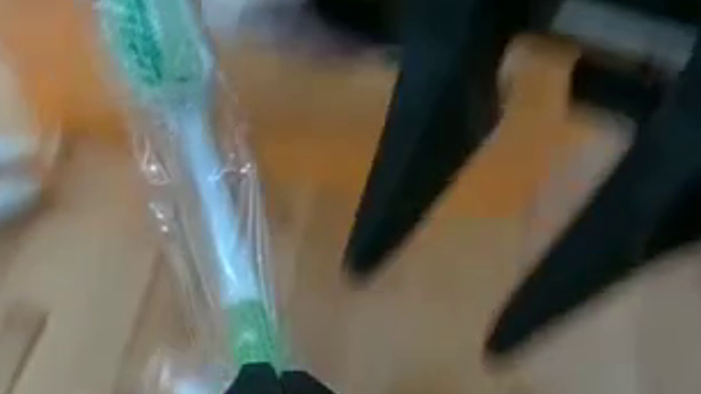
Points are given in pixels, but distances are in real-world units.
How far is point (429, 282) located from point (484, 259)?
2.8cm

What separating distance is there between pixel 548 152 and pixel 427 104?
0.481ft

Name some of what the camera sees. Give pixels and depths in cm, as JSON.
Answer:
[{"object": "wrapped green toothbrush", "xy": [184, 122], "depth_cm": 14.7}]

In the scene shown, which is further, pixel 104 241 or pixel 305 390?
pixel 104 241

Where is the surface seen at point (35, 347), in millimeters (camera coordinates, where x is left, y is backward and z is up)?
(117, -259, -56)

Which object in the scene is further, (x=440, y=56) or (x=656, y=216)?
(x=440, y=56)

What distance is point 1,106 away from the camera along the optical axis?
34.5 centimetres

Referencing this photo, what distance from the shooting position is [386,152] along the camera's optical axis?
0.173m

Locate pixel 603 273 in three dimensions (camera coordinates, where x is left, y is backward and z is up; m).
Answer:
(-0.047, -0.151, -0.015)

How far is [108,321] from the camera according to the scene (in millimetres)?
272

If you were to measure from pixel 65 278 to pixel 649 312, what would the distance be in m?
0.234

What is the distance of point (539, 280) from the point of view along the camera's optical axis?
152 mm

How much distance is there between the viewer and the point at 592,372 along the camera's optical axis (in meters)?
0.294

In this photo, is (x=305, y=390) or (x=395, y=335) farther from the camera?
(x=395, y=335)

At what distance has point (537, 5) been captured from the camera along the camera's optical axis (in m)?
0.193

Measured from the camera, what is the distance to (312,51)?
1.122 ft

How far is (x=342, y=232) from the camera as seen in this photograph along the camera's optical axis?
0.323 m

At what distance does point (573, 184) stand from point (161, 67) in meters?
0.257
